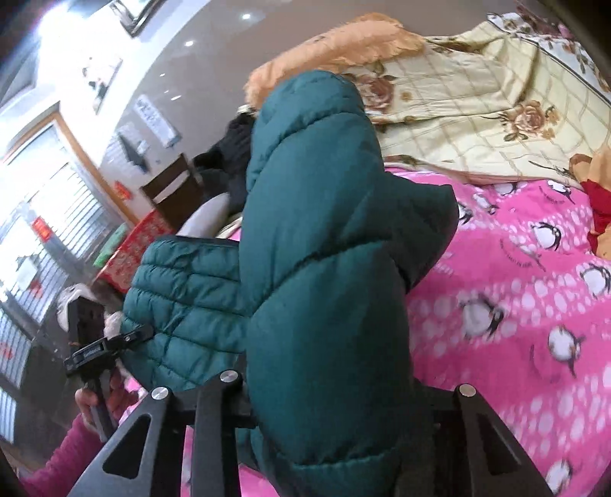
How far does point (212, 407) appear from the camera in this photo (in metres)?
0.063

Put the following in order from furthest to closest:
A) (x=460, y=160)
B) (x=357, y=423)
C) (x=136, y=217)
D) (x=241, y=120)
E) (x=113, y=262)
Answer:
(x=136, y=217)
(x=113, y=262)
(x=241, y=120)
(x=460, y=160)
(x=357, y=423)

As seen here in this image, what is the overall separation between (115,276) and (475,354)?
1946 mm

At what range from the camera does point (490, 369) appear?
0.548 ft

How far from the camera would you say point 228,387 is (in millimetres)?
77

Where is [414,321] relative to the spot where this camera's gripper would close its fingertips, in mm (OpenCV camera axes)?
(117, 19, 110)

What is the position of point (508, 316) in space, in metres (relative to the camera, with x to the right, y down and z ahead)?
(0.216, 0.048, 0.181)

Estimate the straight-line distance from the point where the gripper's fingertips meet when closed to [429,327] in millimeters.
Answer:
164

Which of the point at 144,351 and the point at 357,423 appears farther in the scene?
the point at 144,351

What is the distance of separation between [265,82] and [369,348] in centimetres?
97.3

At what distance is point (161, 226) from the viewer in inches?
65.27

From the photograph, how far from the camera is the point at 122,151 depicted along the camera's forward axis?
1.406 metres

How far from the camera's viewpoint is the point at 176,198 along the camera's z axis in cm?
120.1

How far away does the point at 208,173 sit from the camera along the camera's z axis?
2.945 ft

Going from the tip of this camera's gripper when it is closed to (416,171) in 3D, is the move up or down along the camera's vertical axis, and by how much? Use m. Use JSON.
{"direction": "up", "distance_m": 0.216}

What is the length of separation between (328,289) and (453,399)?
6.6 cm

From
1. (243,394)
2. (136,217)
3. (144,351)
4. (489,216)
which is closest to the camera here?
(243,394)

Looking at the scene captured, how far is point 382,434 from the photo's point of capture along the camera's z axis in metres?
0.053

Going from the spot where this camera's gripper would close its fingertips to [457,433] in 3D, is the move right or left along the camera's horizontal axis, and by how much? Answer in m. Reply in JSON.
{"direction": "right", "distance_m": 0.050}

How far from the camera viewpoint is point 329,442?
0.180ft

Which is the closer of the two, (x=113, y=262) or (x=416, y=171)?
(x=416, y=171)

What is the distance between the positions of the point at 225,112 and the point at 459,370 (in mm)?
1511

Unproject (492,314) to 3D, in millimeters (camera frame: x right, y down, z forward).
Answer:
(201, 47, 196)

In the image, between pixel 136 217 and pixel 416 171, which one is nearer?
pixel 416 171

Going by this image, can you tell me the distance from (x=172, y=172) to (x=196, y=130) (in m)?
0.359

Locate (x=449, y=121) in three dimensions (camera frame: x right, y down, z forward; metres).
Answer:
(0.454, -0.480, 0.540)

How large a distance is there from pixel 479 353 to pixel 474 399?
172 mm
